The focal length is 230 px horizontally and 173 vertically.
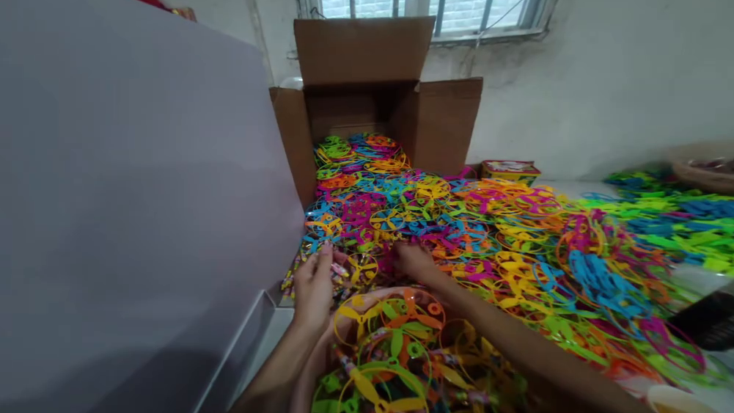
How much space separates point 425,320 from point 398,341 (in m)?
0.06

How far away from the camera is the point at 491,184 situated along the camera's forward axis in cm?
72.2

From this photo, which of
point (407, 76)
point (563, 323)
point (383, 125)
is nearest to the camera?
point (563, 323)

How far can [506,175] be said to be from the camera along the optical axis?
1037 millimetres

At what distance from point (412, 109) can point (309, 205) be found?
1.734ft

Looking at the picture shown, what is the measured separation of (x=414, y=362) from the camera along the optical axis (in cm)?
31.3

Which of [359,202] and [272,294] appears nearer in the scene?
[272,294]

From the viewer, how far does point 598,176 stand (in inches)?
47.24

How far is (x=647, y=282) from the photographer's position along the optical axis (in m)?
0.56

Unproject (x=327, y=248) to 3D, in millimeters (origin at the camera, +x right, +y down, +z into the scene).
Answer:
(-59, 82, 337)

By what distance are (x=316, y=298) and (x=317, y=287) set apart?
17 mm

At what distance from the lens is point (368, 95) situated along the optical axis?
2.966 ft

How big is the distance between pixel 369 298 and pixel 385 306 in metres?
0.03

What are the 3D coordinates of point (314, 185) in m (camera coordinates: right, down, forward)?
(-0.183, -0.094, 0.778)

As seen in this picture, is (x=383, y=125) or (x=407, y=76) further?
(x=383, y=125)

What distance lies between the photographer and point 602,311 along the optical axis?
45.8 cm

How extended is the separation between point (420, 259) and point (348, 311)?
0.17 m

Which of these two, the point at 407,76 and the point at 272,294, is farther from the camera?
the point at 407,76

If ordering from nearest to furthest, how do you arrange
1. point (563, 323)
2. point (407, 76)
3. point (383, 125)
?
point (563, 323)
point (407, 76)
point (383, 125)

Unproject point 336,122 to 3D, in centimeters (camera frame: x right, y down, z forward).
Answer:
(-13.7, -49.4, 100.1)

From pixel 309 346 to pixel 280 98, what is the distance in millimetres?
628

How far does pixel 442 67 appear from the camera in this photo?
2.975 feet

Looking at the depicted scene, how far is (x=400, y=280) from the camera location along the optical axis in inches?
21.07
